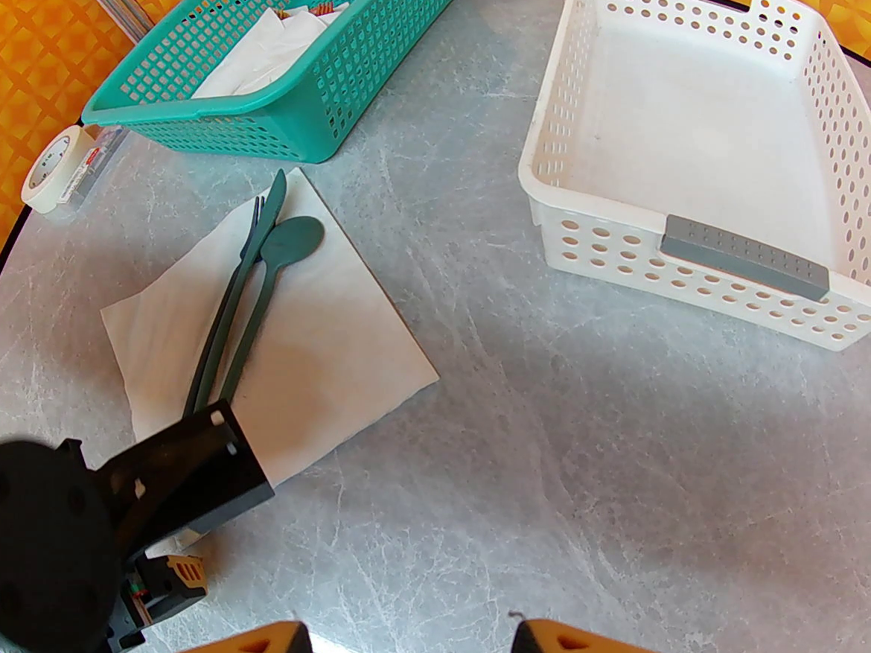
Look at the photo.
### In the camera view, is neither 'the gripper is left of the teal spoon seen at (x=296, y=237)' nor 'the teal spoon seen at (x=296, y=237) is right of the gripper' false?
No

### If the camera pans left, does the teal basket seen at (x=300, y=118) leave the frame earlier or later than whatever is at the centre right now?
Later

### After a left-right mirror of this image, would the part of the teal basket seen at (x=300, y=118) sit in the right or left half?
Right

